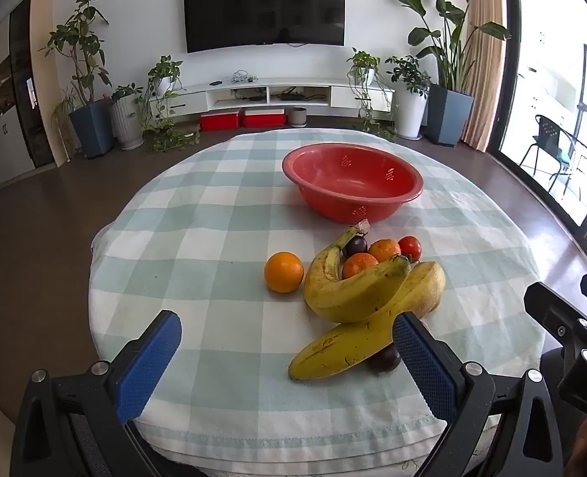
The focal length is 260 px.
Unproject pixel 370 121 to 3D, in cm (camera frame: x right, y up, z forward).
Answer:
(61.2, 92.5, 182.8)

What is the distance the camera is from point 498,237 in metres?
0.313

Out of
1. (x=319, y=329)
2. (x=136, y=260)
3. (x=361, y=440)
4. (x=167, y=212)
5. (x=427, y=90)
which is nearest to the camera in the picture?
(x=361, y=440)

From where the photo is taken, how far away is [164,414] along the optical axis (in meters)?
0.148

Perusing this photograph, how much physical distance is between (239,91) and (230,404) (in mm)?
2304

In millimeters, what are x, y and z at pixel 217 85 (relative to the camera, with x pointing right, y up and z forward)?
(-616, 1258, 1770)

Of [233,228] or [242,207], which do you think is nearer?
[233,228]

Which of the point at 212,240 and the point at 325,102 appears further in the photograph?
the point at 325,102

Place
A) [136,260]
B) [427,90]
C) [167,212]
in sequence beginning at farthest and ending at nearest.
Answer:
[427,90]
[167,212]
[136,260]

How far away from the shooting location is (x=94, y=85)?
1.518 meters

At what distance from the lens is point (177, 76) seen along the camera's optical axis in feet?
5.523

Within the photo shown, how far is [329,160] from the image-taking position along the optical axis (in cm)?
41.1

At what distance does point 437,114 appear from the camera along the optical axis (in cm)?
181.4

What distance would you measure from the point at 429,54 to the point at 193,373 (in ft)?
8.826

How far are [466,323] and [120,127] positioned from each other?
2465mm

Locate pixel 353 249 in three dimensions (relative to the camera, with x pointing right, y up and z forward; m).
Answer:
(0.064, -0.012, 0.269)

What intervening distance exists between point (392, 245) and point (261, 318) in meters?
0.153

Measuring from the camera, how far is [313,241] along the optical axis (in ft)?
1.016

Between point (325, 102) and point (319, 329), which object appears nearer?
point (319, 329)

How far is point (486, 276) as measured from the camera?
260mm

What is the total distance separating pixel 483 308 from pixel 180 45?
8.151ft

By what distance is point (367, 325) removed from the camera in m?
0.171

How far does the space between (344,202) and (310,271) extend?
0.286 feet
